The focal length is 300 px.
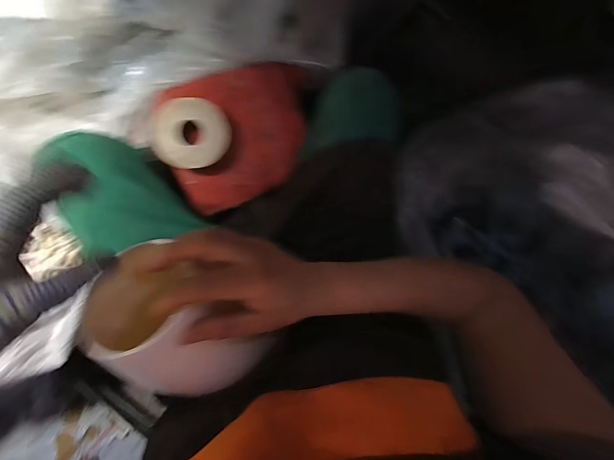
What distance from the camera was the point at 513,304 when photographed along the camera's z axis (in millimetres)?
292

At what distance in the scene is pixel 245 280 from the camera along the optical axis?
0.756ft

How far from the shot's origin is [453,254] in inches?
20.60

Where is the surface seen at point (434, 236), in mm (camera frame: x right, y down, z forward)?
(224, 12, 529)

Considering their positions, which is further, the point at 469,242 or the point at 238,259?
the point at 469,242

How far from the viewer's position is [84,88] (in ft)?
1.595

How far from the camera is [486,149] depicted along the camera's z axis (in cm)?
55.9

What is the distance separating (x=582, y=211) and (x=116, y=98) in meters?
0.797

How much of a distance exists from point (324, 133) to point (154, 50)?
1.015 ft

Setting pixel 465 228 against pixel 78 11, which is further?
pixel 465 228

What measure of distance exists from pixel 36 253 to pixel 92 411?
1.265ft

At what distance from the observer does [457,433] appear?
0.669ft

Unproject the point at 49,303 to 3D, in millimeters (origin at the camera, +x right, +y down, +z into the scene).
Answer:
(-167, 48, 196)

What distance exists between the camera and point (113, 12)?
1.426ft

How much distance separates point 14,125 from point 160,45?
246mm

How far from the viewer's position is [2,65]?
41.2cm

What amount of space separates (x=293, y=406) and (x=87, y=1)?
0.573m

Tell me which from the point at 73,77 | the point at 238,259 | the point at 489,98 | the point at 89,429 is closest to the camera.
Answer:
the point at 238,259

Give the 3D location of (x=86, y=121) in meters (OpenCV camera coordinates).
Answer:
(-0.359, -0.177, 0.492)

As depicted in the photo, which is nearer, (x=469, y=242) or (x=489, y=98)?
(x=469, y=242)

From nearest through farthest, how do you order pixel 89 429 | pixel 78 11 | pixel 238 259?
1. pixel 238 259
2. pixel 78 11
3. pixel 89 429

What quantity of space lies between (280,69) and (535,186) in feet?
1.496

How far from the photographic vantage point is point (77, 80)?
0.474 meters
